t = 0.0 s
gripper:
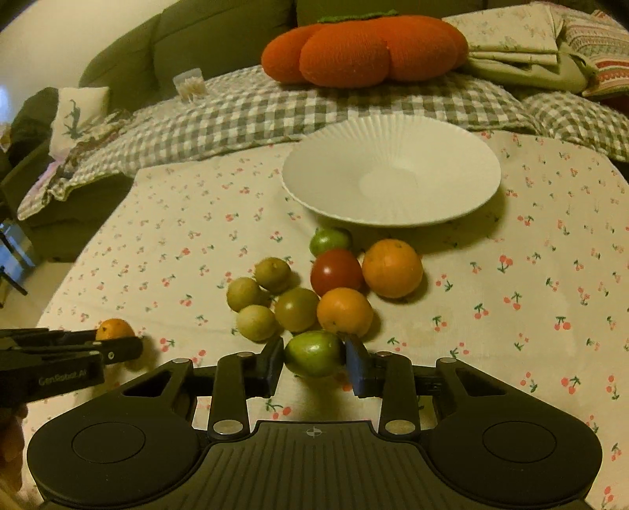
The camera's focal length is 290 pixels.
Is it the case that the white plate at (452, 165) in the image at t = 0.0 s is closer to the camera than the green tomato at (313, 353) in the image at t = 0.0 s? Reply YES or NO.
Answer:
NO
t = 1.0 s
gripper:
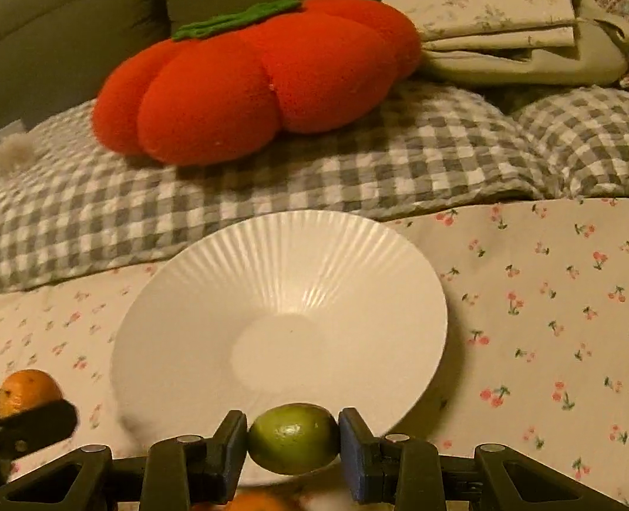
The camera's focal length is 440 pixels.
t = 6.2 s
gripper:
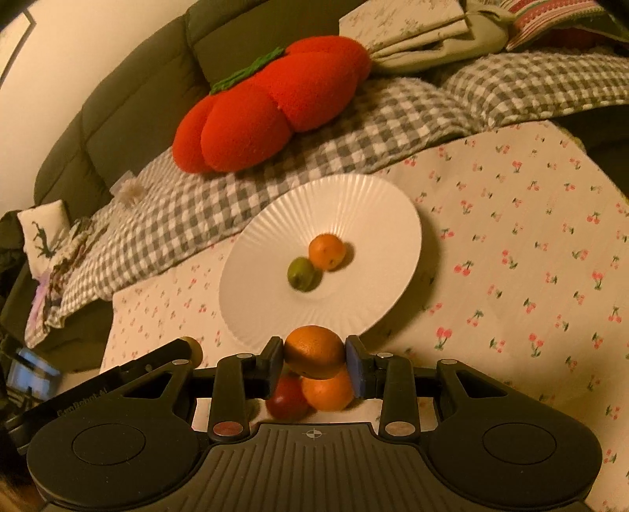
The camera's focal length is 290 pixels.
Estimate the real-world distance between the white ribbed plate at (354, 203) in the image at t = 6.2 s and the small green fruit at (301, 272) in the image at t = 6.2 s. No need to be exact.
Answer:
Approx. 0.09 meters
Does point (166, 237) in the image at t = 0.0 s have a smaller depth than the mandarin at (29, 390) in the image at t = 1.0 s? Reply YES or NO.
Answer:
NO
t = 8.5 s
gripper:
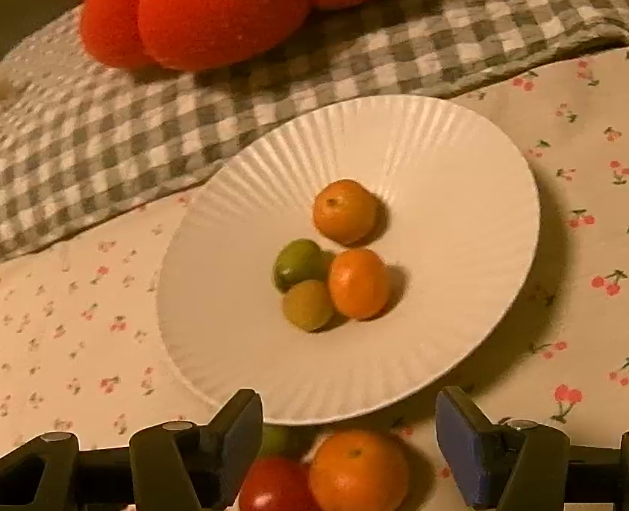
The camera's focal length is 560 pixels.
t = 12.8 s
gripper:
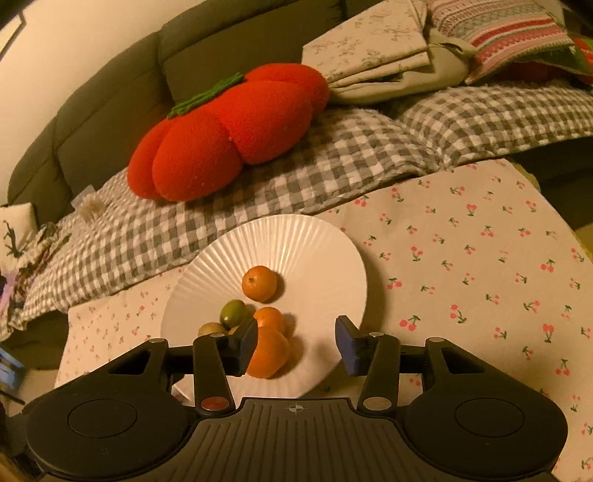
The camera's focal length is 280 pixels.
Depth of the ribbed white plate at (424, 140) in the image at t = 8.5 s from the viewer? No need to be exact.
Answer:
Approx. 0.31 meters
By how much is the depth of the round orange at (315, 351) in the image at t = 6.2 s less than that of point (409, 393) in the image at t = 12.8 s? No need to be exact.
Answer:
0.04 meters
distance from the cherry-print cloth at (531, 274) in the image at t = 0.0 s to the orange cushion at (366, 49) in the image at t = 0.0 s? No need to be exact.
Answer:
Approx. 0.33 meters
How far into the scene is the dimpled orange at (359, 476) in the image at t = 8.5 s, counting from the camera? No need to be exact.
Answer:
Approx. 0.21 meters
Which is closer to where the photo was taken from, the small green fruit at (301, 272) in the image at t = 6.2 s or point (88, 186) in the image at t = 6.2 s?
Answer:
The small green fruit at (301, 272) in the image at t = 6.2 s
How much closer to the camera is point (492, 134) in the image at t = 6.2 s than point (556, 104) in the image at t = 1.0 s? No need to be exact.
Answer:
0.15 meters
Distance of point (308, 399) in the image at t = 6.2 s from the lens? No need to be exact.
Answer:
Approx. 0.21 meters
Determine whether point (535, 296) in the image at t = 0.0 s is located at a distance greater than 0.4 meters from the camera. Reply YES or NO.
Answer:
NO
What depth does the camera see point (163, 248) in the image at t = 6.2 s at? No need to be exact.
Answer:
Approx. 0.44 meters
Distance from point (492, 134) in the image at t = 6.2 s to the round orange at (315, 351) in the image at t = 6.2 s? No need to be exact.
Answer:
Approx. 0.33 meters
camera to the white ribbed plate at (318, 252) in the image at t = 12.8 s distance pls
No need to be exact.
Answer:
Approx. 0.27 meters
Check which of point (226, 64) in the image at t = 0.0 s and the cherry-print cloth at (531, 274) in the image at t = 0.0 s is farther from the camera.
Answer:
Point (226, 64) in the image at t = 0.0 s
